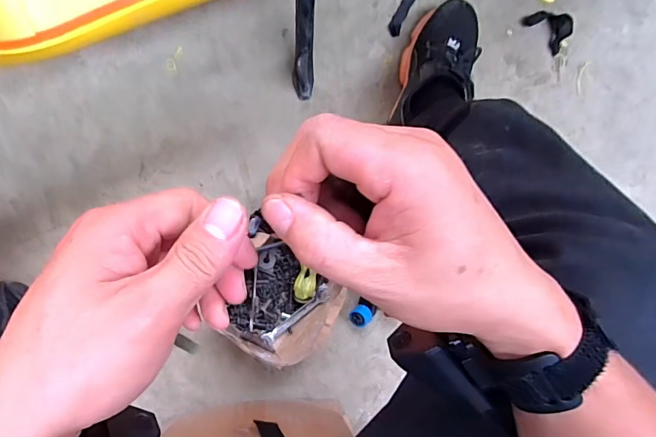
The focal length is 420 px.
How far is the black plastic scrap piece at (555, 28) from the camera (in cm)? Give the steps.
Opposite edges: (523, 17), (559, 53)
Actual size ≈ 8.2 cm
Size in the image = √((559 - 523)² + (53 - 17)²) = 51 px
Depth = focal length · actual size / size in the image = 420 · 8.2 / 51 = 67.5 cm
